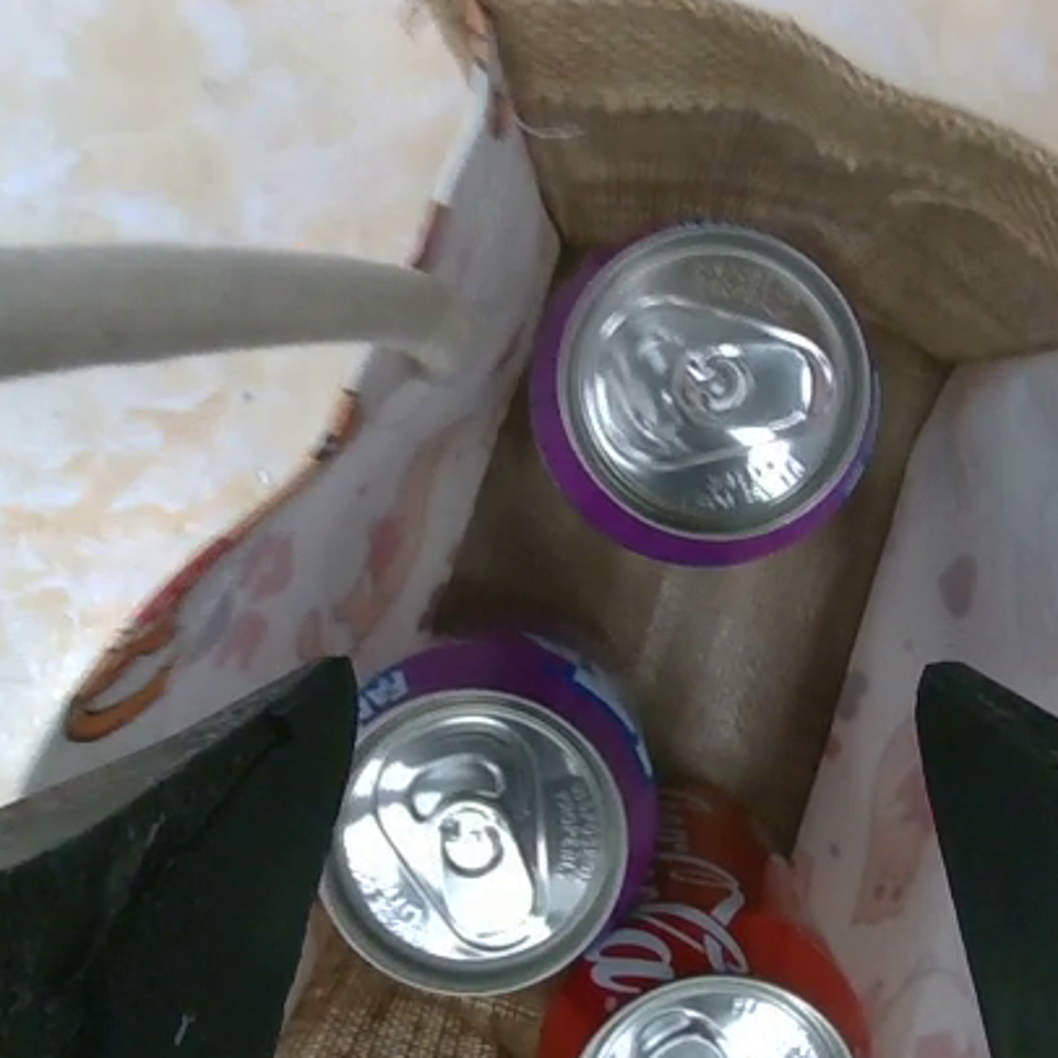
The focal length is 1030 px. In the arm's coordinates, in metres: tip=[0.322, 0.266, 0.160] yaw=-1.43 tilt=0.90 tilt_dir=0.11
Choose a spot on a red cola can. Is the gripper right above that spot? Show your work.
Red cola can: pixel (639, 1028)
Spot straight below the gripper: (625, 629)
Gap right in the image ~ 0.002 m
Gap up in the image ~ -0.064 m
Image right, in the arm's axes = (cos(yaw), sin(yaw)) = (cos(-1.43), sin(-1.43)) = (0.140, -0.990)
Image up, in the arm's axes = (-sin(yaw), cos(yaw)) = (0.990, 0.140)
Move = gap right * image right + gap up * image up = 0.002 * (0.140, -0.990) + (-0.064) * (0.990, 0.140) = (-0.063, -0.011) m
Goal = tip + move = (0.322, 0.266) + (-0.063, -0.011) = (0.259, 0.255) m
Distance to move = sqrt((-0.063)**2 + (-0.011)**2) = 0.064 m
Lined up (within 0.02 m)? 0.064 >= 0.02, so no
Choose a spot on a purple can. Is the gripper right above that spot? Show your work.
Purple can: pixel (702, 366)
Spot straight below the gripper: (625, 629)
Gap right in the image ~ 0.011 m
Gap up in the image ~ 0.052 m
Image right, in the arm's axes = (cos(yaw), sin(yaw)) = (cos(-1.43), sin(-1.43)) = (0.140, -0.990)
Image up, in the arm's axes = (-sin(yaw), cos(yaw)) = (0.990, 0.140)
Move = gap right * image right + gap up * image up = 0.011 * (0.140, -0.990) + 0.052 * (0.990, 0.140) = (0.053, -0.004) m
Goal = tip + move = (0.322, 0.266) + (0.053, -0.004) = (0.375, 0.262) m
Distance to move = sqrt(0.053**2 + (-0.004)**2) = 0.053 m
Lined up (within 0.02 m)? 0.053 >= 0.02, so no
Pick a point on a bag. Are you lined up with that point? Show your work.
Bag: pixel (639, 105)
Spot straight below the gripper: (625, 629)
Gap right in the image ~ 0.000 m
Gap up in the image ~ 0.089 m
Image right, in the arm's axes = (cos(yaw), sin(yaw)) = (cos(-1.43), sin(-1.43)) = (0.140, -0.990)
Image up, in the arm's axes = (-sin(yaw), cos(yaw)) = (0.990, 0.140)
Move = gap right * image right + gap up * image up = 0.000 * (0.140, -0.990) + 0.089 * (0.990, 0.140) = (0.088, 0.012) m
Goal = tip + move = (0.322, 0.266) + (0.088, 0.012) = (0.410, 0.278) m
Distance to move = sqrt(0.088**2 + 0.012**2) = 0.089 m
Lined up (within 0.02 m)? 0.089 >= 0.02, so no
